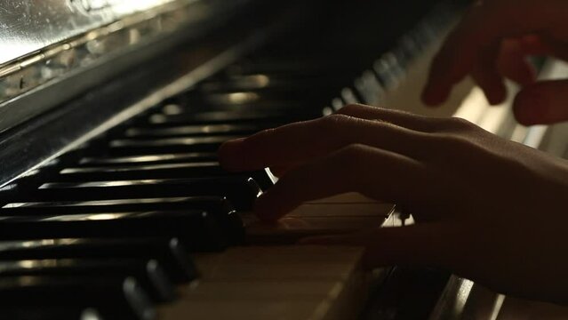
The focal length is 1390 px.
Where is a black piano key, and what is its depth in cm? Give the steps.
Pixel: (155, 188)
Edge pixels: (28, 196), (261, 189)
Size in pixels = √((261 - 28)² + (196 - 189)²) = 233 px
Physical size ≈ 9.0 cm
Depth = focal length · physical size / size in pixels = 1390 · 9.0 / 233 = 53.7 cm
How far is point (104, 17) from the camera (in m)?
0.613
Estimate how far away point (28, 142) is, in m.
0.554
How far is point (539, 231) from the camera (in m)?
0.493
